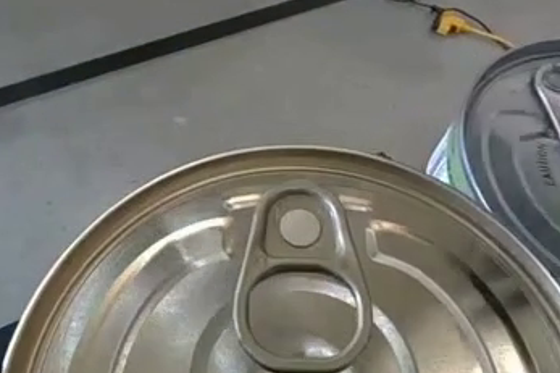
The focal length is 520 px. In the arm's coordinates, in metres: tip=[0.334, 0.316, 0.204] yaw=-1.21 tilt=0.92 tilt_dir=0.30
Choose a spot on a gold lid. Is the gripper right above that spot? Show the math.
Gold lid: at (307, 331)
Where the gripper would land: (293, 316)
Error right in the picture: about -0.001 m
Error up in the picture: about -0.012 m
Picture right, in the arm's axes = (cos(yaw), sin(yaw)) = (cos(-1.21), sin(-1.21)) = (0.353, -0.936)
Picture up, in the arm's axes = (-sin(yaw), cos(yaw)) = (0.936, 0.353)
Move = error right * picture right + error up * picture up = -0.001 * (0.353, -0.936) + (-0.012) * (0.936, 0.353) = (-0.012, -0.003) m
Goal = tip + move = (0.334, 0.316) + (-0.012, -0.003) = (0.322, 0.313) m
Length of the move = sqrt((-0.012)^2 + (-0.003)^2) = 0.012 m
Lined up (within 0.02 m)? 0.012 < 0.02, so yes
